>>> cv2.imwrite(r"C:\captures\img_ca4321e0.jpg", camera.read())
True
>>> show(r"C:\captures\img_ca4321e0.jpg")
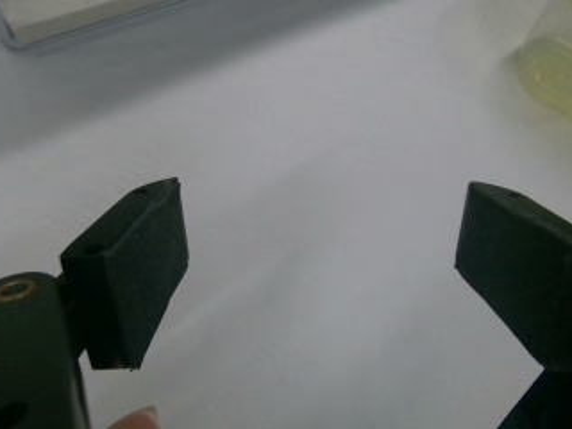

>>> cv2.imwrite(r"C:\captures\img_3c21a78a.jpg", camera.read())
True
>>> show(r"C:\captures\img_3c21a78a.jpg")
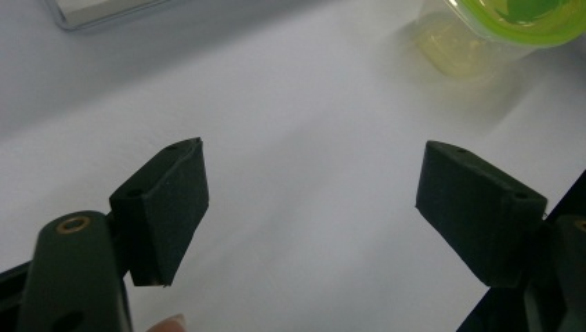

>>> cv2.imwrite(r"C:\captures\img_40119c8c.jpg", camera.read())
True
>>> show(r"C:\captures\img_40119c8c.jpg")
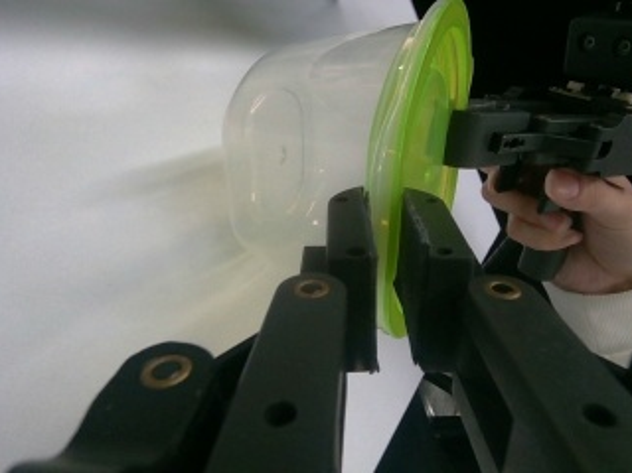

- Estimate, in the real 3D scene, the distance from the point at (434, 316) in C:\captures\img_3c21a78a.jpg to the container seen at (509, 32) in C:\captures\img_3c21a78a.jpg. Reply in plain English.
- The 3D distance between the point at (434, 316) in C:\captures\img_3c21a78a.jpg and the container seen at (509, 32) in C:\captures\img_3c21a78a.jpg comes to 0.169 metres.
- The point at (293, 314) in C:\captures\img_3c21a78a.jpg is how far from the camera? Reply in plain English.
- The camera sees the point at (293, 314) in C:\captures\img_3c21a78a.jpg at a depth of 0.150 metres.
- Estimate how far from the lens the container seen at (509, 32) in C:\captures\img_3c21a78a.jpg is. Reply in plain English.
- The camera is separated from the container seen at (509, 32) in C:\captures\img_3c21a78a.jpg by 0.175 metres.
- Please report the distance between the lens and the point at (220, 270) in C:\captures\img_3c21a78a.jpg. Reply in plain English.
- Judging by eye, the point at (220, 270) in C:\captures\img_3c21a78a.jpg is 0.150 metres from the camera.
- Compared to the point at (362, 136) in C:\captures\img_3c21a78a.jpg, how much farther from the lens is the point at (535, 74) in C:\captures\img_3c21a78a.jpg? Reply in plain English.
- Relative to the point at (362, 136) in C:\captures\img_3c21a78a.jpg, the point at (535, 74) in C:\captures\img_3c21a78a.jpg is further back by 0.064 metres.
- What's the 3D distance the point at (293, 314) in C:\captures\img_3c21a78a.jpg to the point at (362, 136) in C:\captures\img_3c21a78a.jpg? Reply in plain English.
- Taking depth into account, the point at (293, 314) in C:\captures\img_3c21a78a.jpg and the point at (362, 136) in C:\captures\img_3c21a78a.jpg are 0.116 metres apart.
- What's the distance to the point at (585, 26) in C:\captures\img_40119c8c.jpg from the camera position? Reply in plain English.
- The camera is separated from the point at (585, 26) in C:\captures\img_40119c8c.jpg by 0.198 metres.
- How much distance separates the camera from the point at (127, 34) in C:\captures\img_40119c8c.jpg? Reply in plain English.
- The camera is separated from the point at (127, 34) in C:\captures\img_40119c8c.jpg by 0.171 metres.
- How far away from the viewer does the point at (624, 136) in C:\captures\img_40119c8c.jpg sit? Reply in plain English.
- In camera coordinates, the point at (624, 136) in C:\captures\img_40119c8c.jpg has a depth of 0.177 metres.
